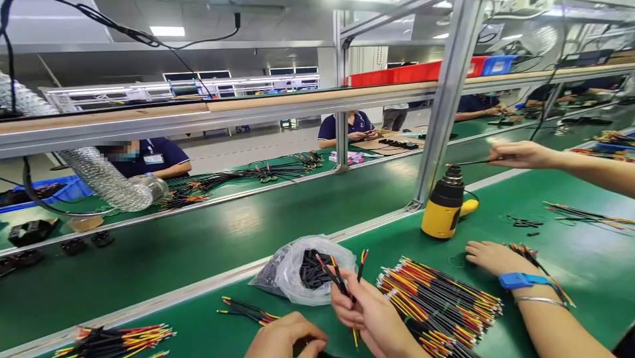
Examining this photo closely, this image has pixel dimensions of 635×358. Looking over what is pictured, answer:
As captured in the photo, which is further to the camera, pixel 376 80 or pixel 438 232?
pixel 376 80

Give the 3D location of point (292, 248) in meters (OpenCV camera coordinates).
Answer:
(-0.055, 0.191, 0.460)

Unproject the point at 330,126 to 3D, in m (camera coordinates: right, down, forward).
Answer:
(0.086, -0.484, 1.435)

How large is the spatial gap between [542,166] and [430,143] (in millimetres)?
220

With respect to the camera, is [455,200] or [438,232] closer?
[455,200]

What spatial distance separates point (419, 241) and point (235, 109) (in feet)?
2.16

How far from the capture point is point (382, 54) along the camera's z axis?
392.3 centimetres

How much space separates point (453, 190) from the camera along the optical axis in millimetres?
543

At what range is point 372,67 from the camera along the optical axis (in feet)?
14.41

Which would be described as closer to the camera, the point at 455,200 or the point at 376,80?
the point at 455,200

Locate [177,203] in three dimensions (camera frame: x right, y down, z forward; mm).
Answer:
(-599, 140, 848)

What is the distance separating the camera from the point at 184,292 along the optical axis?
47.6 cm

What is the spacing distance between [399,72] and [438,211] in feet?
1.77

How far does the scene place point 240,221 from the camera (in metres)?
0.82

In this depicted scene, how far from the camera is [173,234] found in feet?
2.46

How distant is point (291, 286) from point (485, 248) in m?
0.44

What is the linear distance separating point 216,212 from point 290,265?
0.55m

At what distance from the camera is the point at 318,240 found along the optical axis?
481 mm

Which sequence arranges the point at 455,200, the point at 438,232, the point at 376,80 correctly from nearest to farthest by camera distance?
the point at 455,200 < the point at 438,232 < the point at 376,80

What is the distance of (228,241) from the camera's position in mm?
771

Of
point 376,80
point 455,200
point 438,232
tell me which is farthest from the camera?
point 376,80

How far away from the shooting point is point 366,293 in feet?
1.06

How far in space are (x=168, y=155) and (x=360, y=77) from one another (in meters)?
1.14
